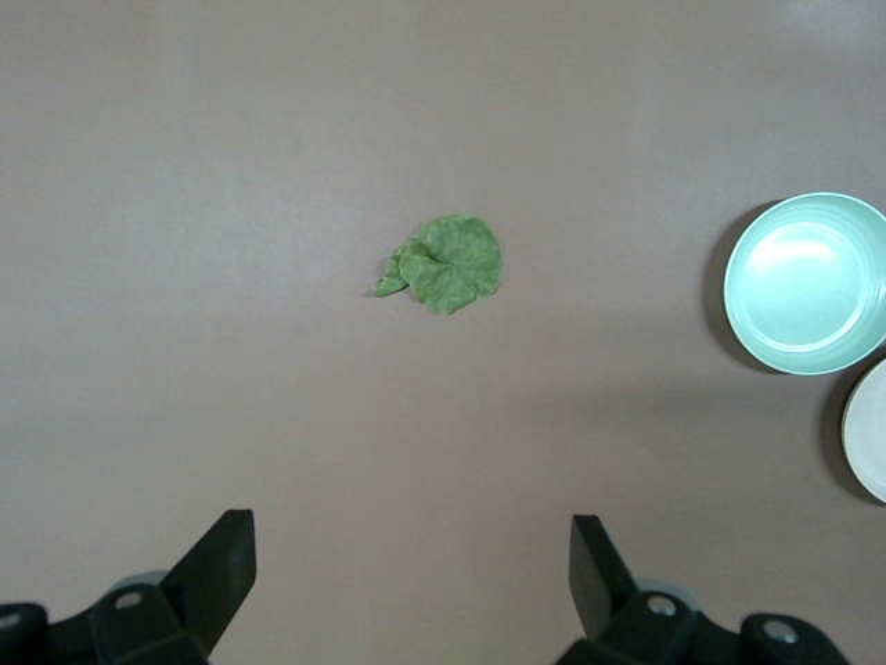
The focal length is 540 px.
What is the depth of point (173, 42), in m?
0.59
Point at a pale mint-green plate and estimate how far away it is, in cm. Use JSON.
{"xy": [807, 283], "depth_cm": 60.0}
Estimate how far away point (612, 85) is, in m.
0.58
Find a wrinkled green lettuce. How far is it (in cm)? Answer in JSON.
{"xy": [445, 262], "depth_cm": 60.2}
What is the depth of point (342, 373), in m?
0.63
